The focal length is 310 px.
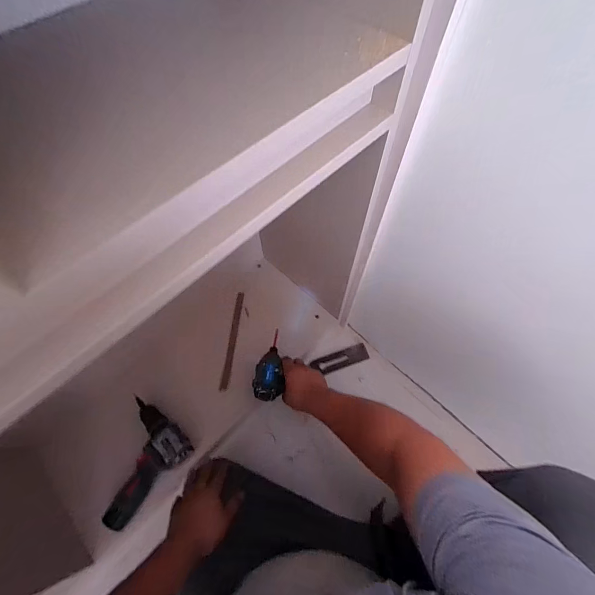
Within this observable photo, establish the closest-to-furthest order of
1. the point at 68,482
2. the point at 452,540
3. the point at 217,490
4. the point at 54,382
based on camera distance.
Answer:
the point at 54,382, the point at 452,540, the point at 217,490, the point at 68,482

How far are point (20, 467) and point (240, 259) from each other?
670 mm

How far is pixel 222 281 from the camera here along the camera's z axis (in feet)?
2.987

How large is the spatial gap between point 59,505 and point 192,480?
1.109 feet

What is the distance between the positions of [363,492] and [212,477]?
0.339m

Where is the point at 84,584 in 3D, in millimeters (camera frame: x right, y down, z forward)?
(-433, 583, 633)

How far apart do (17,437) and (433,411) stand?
0.932 metres

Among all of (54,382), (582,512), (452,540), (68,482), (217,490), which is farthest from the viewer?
(68,482)

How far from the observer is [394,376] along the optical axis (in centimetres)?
85.7

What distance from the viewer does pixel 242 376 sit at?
82.9cm

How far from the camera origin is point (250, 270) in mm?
936

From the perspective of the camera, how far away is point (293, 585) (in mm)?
375

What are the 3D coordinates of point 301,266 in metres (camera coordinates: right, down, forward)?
(0.012, -0.086, 0.852)

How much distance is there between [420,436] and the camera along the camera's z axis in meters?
0.402

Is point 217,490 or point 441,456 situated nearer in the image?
point 441,456

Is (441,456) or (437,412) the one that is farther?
(437,412)

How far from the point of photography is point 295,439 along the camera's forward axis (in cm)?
79.7

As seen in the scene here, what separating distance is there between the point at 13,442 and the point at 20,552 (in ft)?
0.779

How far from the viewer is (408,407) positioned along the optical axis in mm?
844

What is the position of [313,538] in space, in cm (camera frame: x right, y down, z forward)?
(3.4, 51.5, 66.5)

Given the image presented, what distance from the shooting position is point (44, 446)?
0.661 metres

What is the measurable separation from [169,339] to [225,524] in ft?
1.481

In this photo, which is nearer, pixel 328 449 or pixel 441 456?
pixel 441 456
